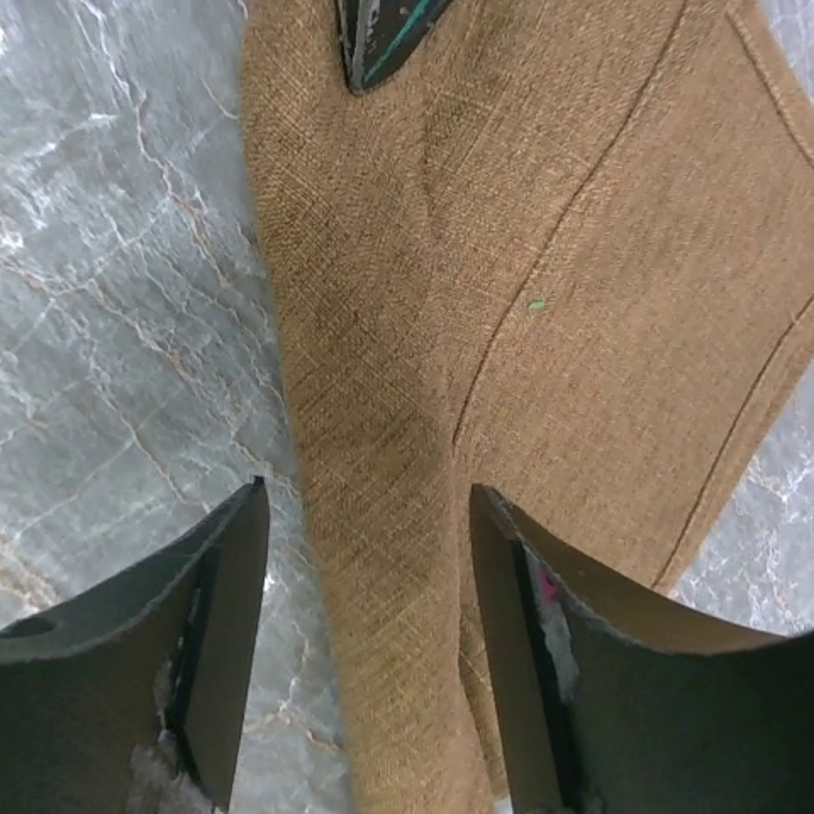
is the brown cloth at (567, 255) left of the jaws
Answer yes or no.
No
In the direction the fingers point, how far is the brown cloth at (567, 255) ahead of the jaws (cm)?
8.2 cm from the fingertips.
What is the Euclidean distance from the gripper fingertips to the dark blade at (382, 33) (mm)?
Estimated at 98 mm.
